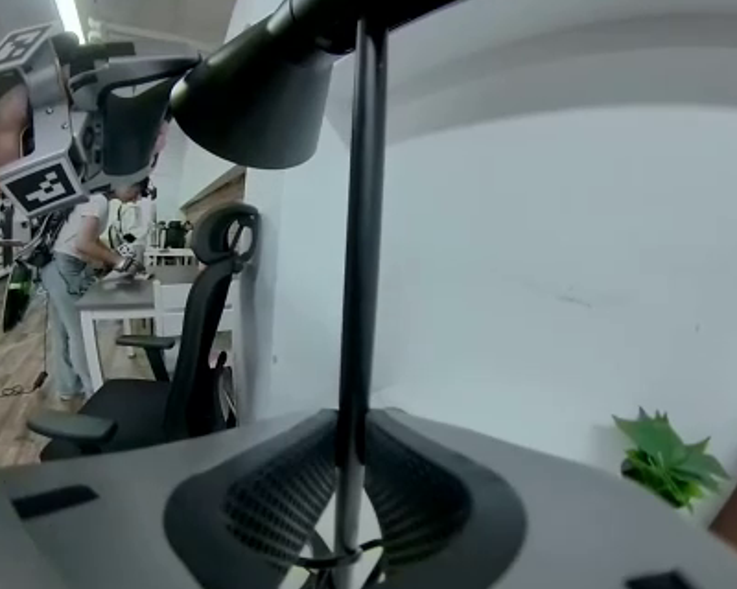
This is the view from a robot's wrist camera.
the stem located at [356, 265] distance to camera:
100mm
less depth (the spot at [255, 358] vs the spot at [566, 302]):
the spot at [566, 302]
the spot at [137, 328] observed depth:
1962mm
